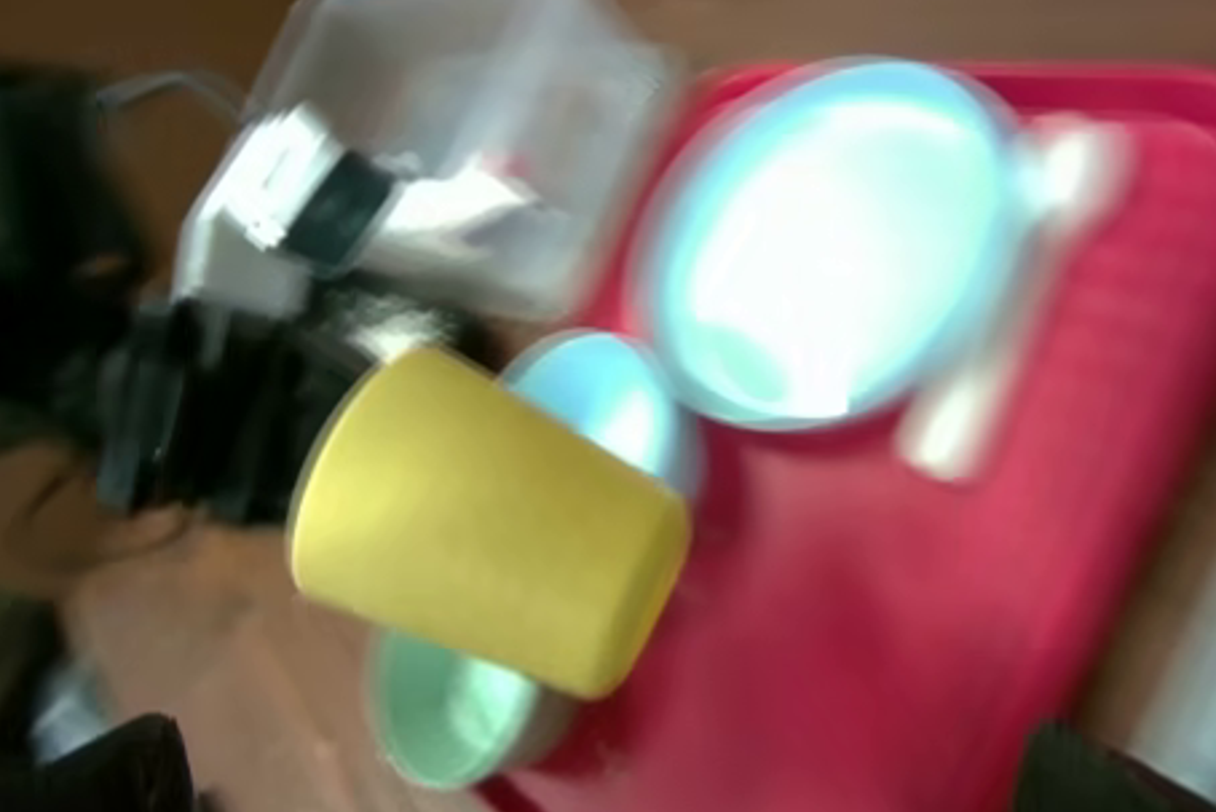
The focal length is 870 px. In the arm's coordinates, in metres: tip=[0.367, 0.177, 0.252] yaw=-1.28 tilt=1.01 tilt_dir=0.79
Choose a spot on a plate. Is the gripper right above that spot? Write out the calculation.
Plate: at (839, 231)
Where the gripper would land: (1082, 804)
Offset right in the picture ≈ -0.056 m
Offset up in the picture ≈ 0.250 m
Picture right, in the arm's axes = (cos(yaw), sin(yaw)) = (cos(-1.28), sin(-1.28)) = (0.287, -0.958)
Picture up, in the arm's axes = (-sin(yaw), cos(yaw)) = (0.958, 0.287)
Move = offset right × picture right + offset up × picture up = -0.056 × (0.287, -0.958) + 0.250 × (0.958, 0.287) = (0.223, 0.125) m
Goal = tip + move = (0.367, 0.177) + (0.223, 0.125) = (0.590, 0.302) m
Distance to move = √(0.223² + 0.125²) = 0.256 m
Lined up (within 0.02 m)? 0.256 ≥ 0.02, so no
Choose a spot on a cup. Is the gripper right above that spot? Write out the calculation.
Cup: at (478, 518)
Where the gripper would land: (1082, 804)
Offset right in the picture ≈ -0.084 m
Offset up in the picture ≈ 0.061 m
Picture right, in the arm's axes = (cos(yaw), sin(yaw)) = (cos(-1.28), sin(-1.28)) = (0.287, -0.958)
Picture up, in the arm's axes = (-sin(yaw), cos(yaw)) = (0.958, 0.287)
Move = offset right × picture right + offset up × picture up = -0.084 × (0.287, -0.958) + 0.061 × (0.958, 0.287) = (0.034, 0.098) m
Goal = tip + move = (0.367, 0.177) + (0.034, 0.098) = (0.401, 0.275) m
Distance to move = √(0.034² + 0.098²) = 0.104 m
Lined up (within 0.02 m)? 0.104 ≥ 0.02, so no
